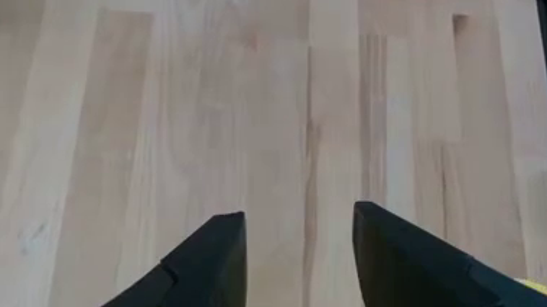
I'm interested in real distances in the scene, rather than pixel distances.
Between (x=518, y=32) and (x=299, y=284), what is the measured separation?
0.33 m

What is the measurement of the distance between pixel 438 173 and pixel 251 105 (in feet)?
0.55

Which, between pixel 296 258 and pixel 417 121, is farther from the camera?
pixel 417 121

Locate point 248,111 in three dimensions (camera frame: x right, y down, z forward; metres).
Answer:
(-0.021, -0.036, 0.395)

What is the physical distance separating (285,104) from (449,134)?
148 millimetres

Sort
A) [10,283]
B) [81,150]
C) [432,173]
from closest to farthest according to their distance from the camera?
[10,283] → [81,150] → [432,173]

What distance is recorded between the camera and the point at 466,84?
43.5 cm

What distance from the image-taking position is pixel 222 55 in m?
0.41

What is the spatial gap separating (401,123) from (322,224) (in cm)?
11.6

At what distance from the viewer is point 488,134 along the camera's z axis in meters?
0.42

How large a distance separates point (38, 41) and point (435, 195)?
0.36 metres

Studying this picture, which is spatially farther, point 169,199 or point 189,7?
point 189,7

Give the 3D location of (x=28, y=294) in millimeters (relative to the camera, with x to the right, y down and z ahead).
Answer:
(-177, 102, 330)

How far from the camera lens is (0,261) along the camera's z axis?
1.093ft

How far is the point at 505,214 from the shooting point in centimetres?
40.6

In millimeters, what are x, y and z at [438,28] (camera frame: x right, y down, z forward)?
(156, -120, 447)

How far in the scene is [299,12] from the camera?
42.8 centimetres

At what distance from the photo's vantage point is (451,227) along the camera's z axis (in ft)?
1.30

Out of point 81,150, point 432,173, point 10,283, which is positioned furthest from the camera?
point 432,173

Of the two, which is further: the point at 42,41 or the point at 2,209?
the point at 42,41

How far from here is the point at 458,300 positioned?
0.06 m

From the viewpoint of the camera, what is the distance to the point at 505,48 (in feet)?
1.49

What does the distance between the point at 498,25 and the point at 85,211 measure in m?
0.41
